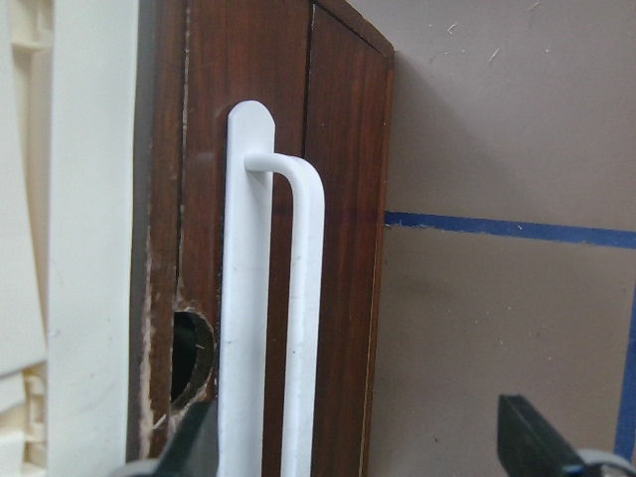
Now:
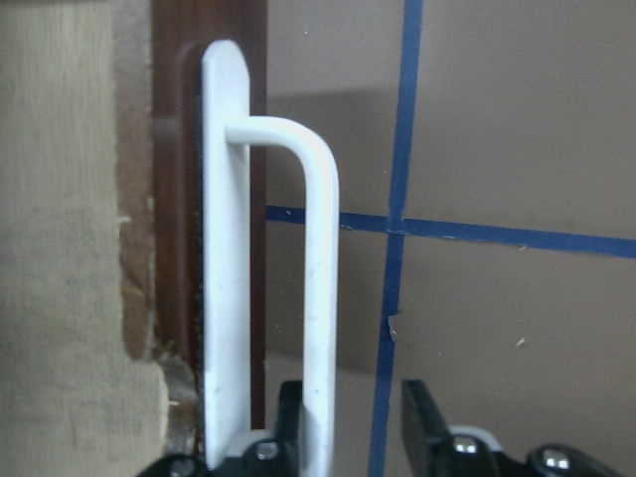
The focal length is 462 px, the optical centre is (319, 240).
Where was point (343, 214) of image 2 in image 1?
[581, 228]
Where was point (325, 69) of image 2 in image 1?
[568, 84]
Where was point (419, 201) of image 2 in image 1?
out of view
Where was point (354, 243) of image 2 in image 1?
[598, 260]
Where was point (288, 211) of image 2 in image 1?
[520, 225]
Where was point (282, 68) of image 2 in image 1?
[519, 86]
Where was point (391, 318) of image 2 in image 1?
out of view
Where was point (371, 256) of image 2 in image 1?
[618, 273]
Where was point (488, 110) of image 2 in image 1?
out of view
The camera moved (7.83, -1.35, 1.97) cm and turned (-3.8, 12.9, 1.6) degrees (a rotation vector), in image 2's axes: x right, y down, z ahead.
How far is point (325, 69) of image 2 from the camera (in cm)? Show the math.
Match in image 1: (568, 84)
Lens distortion: small
Corrected for the turn = (568, 84) rotated by (3.8, -12.9, -1.6) degrees = (446, 59)
Parallax in x = 446 - 325 = 121 px
Pixels from centre = 446 - 319 = 127 px
Depth = (focal length * move right - pixels from centre * move ahead) / parallax = (462 * 7.83 - 127 * 1.97) / 121 = (3617.46 - 250.19) / 121 = 3367.27 / 121 = 27.8 cm
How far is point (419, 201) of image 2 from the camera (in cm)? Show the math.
Match in image 1: out of view, so can't triangulate
Depth: about 26.7 cm
